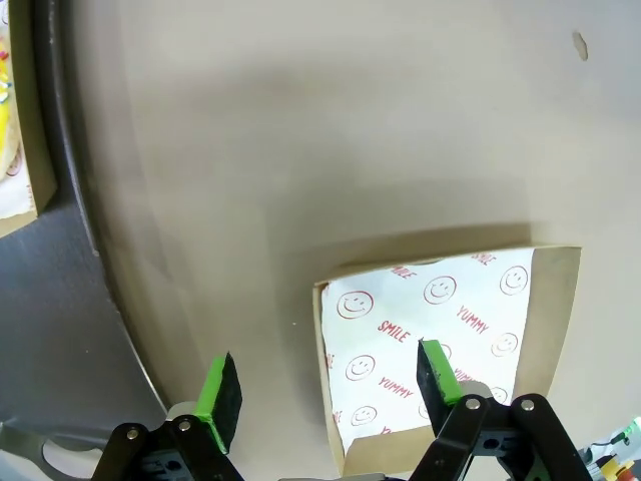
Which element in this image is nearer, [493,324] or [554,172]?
[554,172]

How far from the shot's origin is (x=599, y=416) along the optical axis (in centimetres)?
23.6

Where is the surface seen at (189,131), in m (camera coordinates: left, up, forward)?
(0.059, 0.051, 0.151)

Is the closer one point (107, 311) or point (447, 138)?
point (447, 138)

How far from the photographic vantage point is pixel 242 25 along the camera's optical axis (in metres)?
0.135

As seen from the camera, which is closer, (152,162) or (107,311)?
(152,162)

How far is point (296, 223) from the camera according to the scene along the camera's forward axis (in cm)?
16.7

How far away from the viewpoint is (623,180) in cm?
16.1

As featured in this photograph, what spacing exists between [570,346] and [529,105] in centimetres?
16.3

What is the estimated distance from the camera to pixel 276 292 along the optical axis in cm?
18.0

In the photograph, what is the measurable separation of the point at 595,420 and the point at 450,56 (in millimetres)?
330

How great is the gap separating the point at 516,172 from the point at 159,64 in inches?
7.00

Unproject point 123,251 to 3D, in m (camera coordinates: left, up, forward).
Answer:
(0.102, -0.003, 0.170)

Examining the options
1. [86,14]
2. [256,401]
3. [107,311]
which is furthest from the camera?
[256,401]

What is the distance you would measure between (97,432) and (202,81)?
0.260 meters

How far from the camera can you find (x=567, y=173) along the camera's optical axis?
0.160m

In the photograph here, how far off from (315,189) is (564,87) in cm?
14.1

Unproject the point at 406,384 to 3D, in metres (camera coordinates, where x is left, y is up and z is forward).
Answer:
(-0.052, -0.083, 0.203)

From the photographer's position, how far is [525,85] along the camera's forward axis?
0.145 metres

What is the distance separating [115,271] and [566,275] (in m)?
0.243

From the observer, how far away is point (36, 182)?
126mm

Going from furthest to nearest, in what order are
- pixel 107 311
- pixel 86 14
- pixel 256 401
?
pixel 256 401, pixel 107 311, pixel 86 14

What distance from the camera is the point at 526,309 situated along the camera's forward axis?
0.617 ft
